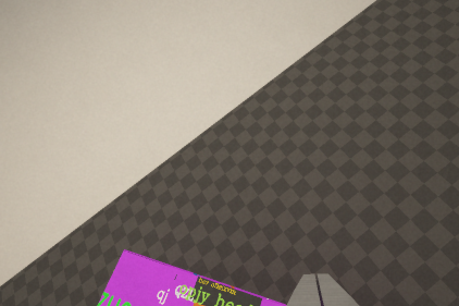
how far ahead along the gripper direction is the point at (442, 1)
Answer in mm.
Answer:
274 millimeters
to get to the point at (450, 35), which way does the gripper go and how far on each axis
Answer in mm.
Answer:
right 148 millimeters, then up 86 millimeters, then forward 243 millimeters
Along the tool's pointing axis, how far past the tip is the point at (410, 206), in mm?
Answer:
150 millimeters
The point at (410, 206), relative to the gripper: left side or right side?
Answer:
right
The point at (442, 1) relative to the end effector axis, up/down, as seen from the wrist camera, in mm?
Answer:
up 121 millimeters
